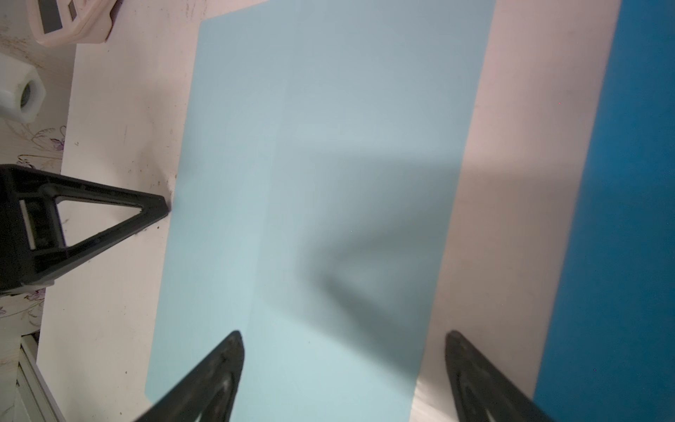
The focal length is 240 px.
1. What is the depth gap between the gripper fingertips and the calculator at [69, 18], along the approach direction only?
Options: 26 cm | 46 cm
26 cm
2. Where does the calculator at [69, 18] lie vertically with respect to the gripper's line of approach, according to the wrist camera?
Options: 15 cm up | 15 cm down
15 cm up
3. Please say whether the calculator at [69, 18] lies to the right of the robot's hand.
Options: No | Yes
No
